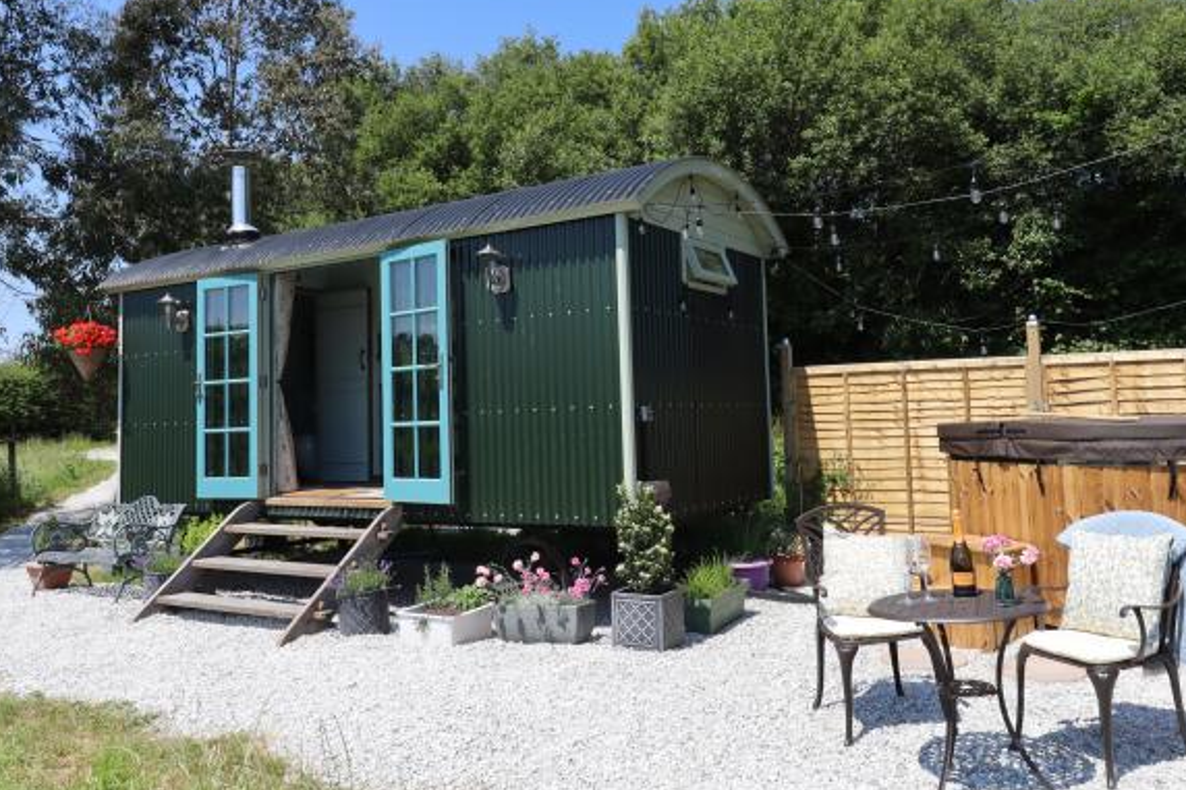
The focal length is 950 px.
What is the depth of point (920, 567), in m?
4.723
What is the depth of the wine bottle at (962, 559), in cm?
407.4
